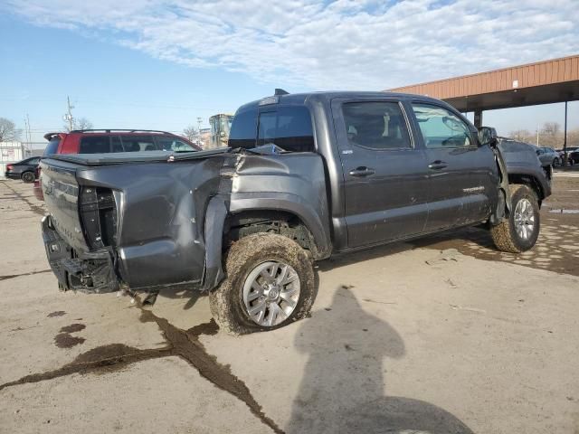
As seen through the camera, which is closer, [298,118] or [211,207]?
[211,207]

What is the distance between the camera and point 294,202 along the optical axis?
3605 mm

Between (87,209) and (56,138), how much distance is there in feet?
21.8

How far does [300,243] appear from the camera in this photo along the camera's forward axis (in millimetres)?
4082

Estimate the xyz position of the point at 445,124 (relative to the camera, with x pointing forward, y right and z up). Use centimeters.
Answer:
(501, 177, 105)

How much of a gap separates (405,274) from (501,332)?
1597 mm

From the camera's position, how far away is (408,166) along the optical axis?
441 cm

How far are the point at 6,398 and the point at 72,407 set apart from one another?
49 cm

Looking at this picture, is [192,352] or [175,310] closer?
[192,352]

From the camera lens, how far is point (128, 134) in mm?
8781

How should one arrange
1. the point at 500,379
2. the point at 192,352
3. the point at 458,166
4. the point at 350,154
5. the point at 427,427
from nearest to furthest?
the point at 427,427, the point at 500,379, the point at 192,352, the point at 350,154, the point at 458,166

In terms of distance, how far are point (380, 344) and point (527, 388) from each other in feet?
3.27

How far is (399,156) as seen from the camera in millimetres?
4359

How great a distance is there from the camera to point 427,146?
4.66 meters

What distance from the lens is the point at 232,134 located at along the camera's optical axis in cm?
523

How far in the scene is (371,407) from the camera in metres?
2.58

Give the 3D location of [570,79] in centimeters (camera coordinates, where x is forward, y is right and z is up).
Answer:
(1916, 1215, 597)

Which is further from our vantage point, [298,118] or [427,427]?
[298,118]

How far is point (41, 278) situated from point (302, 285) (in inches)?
139

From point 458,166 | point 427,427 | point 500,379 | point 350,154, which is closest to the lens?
point 427,427

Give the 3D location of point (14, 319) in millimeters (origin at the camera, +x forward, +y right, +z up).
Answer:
(4094, -2539, -949)

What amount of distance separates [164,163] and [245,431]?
1.80 metres

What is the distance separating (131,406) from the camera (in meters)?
2.68
